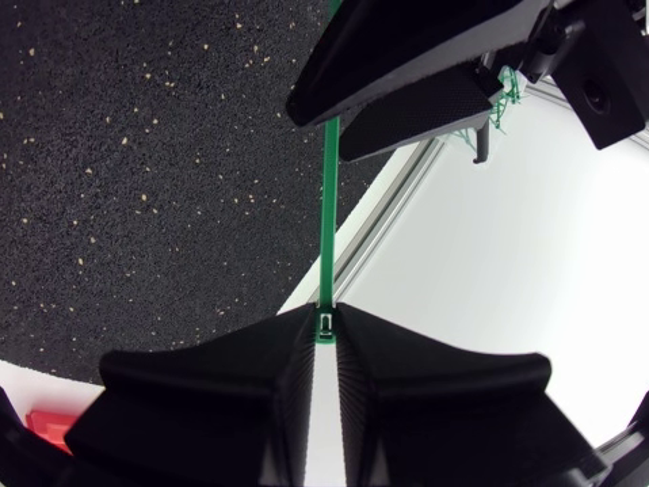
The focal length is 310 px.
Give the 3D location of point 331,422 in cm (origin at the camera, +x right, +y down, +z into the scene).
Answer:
(1.2, 34.1, 51.6)

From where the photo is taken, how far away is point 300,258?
0.48 meters

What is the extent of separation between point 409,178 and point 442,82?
484 mm

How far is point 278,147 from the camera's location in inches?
13.56

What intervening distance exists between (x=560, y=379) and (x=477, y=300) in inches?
8.68

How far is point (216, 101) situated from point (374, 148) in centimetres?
19.4

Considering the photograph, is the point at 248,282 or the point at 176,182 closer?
the point at 176,182

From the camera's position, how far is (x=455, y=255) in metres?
0.54

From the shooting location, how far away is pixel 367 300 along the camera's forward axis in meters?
0.59

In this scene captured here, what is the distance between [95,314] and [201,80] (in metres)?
0.26

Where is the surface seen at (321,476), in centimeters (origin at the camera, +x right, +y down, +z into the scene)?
(-0.7, 45.5, 47.4)

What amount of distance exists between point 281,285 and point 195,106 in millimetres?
302

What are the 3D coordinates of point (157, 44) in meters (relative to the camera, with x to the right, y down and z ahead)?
(-0.141, -0.164, 0.189)

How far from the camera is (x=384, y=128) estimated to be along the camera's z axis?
0.14m

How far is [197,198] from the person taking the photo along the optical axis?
0.30 meters

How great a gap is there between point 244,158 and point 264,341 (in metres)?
0.29

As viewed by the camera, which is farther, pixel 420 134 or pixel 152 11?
pixel 152 11

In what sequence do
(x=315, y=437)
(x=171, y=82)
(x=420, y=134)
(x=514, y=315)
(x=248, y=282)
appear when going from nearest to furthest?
(x=420, y=134) < (x=171, y=82) < (x=248, y=282) < (x=514, y=315) < (x=315, y=437)

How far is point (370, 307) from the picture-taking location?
57.9 centimetres

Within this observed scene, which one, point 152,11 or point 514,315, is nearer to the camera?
point 152,11

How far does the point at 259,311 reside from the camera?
465mm

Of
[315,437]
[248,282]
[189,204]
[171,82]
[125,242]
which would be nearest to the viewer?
[171,82]

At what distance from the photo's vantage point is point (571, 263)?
432 mm
